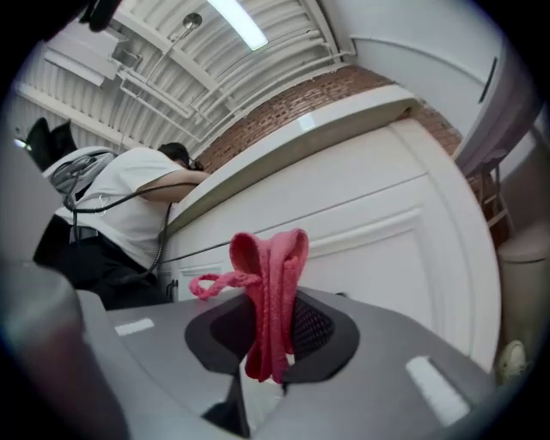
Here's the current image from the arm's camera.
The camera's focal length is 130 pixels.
The distance between the lens and the point at (200, 142) is 70.7 inches.
The camera sees the point at (157, 186) at a depth of 10.4 inches.
Depth-wise, of the point at (245, 145) and the point at (298, 316), the nearer is the point at (298, 316).
